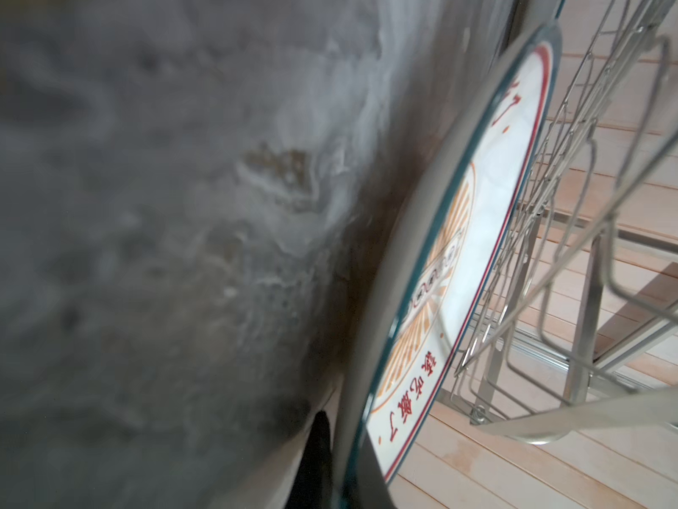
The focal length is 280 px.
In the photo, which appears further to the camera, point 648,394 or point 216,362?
point 648,394

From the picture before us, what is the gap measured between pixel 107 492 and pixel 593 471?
86.2 centimetres

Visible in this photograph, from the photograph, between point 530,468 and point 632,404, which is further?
point 530,468

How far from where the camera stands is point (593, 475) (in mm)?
569

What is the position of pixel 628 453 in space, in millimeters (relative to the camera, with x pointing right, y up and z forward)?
(607, -388, 590)

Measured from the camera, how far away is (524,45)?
0.071 metres

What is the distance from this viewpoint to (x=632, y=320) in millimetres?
554

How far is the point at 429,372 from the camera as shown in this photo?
172mm

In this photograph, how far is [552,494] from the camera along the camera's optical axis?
55.5 centimetres

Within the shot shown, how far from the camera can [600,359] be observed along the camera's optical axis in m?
0.619

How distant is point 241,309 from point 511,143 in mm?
149

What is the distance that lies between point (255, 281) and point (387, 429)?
11.9 centimetres

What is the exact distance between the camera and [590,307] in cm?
27.4

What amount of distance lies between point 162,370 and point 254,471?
0.049 meters

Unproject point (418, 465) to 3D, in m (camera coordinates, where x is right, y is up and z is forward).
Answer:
(0.166, -0.415, 0.590)

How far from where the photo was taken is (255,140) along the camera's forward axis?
34 millimetres

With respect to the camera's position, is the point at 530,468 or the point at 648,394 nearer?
the point at 648,394
